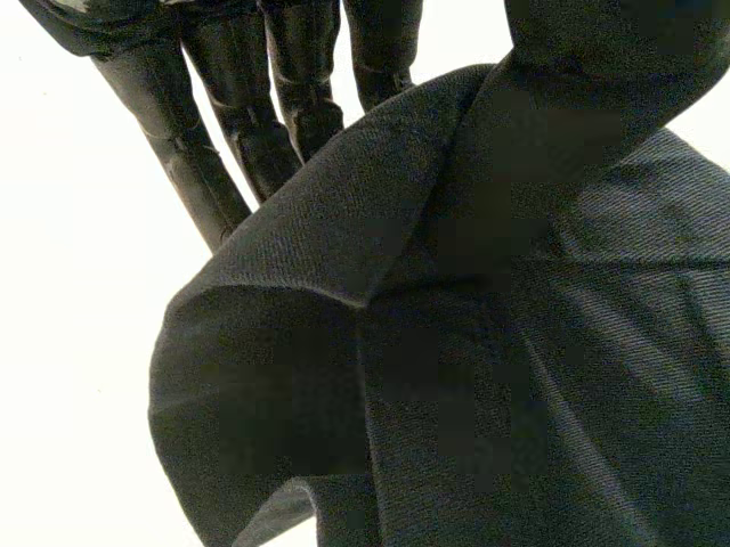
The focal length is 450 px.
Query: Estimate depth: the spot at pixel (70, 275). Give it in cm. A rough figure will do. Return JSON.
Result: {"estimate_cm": 61}
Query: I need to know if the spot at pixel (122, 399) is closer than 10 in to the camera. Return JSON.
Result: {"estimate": false}
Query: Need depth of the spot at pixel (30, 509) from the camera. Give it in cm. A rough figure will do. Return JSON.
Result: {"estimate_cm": 54}
